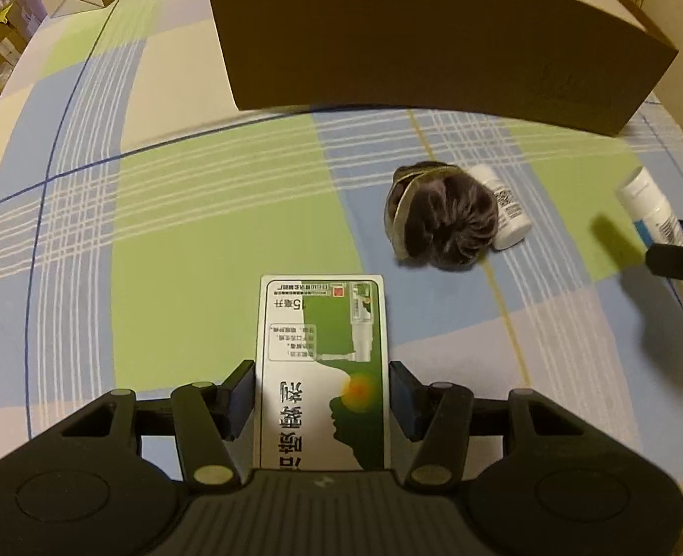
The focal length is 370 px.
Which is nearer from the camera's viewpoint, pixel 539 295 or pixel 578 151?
pixel 539 295

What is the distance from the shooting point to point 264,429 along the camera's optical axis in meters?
0.134

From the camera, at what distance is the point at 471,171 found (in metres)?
0.204

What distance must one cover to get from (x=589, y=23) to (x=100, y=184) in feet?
1.167

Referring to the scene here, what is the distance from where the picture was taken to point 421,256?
20.7 centimetres

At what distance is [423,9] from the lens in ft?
0.563

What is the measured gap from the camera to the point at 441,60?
0.683ft

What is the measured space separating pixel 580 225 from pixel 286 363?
8.56 inches

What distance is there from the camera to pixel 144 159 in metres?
0.230

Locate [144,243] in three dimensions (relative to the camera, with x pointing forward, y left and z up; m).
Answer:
(0.205, 0.120, 0.021)

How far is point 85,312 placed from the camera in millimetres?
186

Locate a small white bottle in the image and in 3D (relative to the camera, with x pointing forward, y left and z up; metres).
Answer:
(504, 206), at (0.192, -0.091, 0.040)

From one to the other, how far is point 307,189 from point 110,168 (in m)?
0.150

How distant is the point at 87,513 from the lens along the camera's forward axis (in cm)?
4.0

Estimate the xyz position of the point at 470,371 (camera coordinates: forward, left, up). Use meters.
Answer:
(0.183, -0.067, -0.049)

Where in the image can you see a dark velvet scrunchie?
(444, 221)

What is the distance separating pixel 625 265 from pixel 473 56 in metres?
0.179

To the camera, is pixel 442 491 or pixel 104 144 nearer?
pixel 442 491

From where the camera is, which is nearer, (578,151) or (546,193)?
(546,193)
